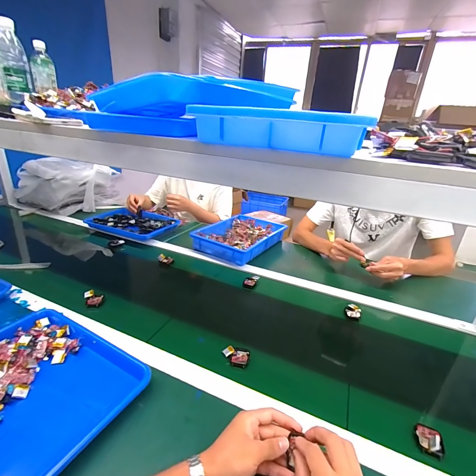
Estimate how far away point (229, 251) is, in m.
1.028
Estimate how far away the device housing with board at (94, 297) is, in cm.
70.4
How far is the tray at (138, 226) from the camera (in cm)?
111.0
